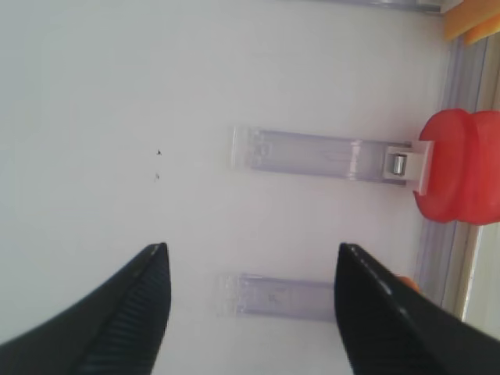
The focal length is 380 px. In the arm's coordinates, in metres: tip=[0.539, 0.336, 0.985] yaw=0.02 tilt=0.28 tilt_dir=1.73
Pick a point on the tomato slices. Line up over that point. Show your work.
Tomato slices: at (462, 167)
Where the gripper would land: (259, 180)
Error right in the picture ≈ 0.126 m
Error up in the picture ≈ 0.017 m
Picture right, in the arm's axes = (cos(yaw), sin(yaw)) = (cos(0.02), sin(0.02)) = (1.000, 0.020)
Picture up, in the arm's axes = (-sin(yaw), cos(yaw)) = (-0.020, 1.000)
Move = error right × picture right + error up × picture up = 0.126 × (1.000, 0.020) + 0.017 × (-0.020, 1.000) = (0.126, 0.020) m
New position = tip + move = (0.539, 0.336) + (0.126, 0.020) = (0.665, 0.356) m
Length of the move = √(0.126² + 0.020²) = 0.128 m
Lined up to begin with (within 0.02 m)? 0.128 ≥ 0.02, so no
